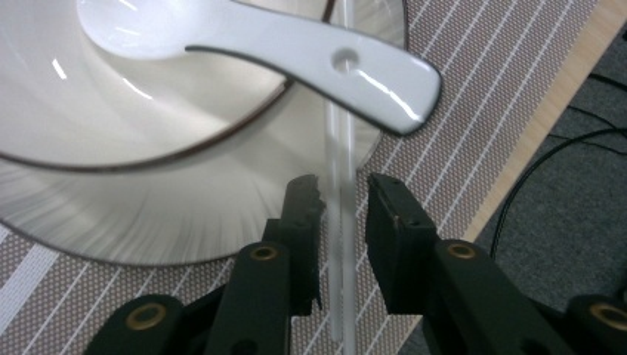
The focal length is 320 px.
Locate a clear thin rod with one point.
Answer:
(339, 244)

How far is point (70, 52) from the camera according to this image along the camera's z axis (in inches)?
4.61

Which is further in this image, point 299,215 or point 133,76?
point 133,76

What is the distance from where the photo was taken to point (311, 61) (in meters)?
0.071

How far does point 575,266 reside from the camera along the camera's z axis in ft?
2.792

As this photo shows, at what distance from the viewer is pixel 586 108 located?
88.3 cm

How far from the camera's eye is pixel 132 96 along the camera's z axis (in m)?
0.125

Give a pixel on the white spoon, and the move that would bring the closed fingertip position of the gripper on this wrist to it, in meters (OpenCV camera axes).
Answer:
(296, 56), offset (-0.013, -0.034, -0.040)

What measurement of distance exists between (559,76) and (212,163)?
0.205 m

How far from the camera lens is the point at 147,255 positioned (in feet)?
0.372

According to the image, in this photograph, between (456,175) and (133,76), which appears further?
(456,175)

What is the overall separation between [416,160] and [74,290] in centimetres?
16.4

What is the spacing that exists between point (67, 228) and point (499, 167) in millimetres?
189

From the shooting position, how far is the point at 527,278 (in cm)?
83.3

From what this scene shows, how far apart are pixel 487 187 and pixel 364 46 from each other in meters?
0.123

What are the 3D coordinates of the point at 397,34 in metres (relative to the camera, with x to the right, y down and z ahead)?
(0.034, -0.057, 0.128)

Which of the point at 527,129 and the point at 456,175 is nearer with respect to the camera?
the point at 456,175

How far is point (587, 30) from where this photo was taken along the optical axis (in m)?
0.192

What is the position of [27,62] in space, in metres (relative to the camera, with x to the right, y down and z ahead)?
(-0.093, -0.037, 0.104)
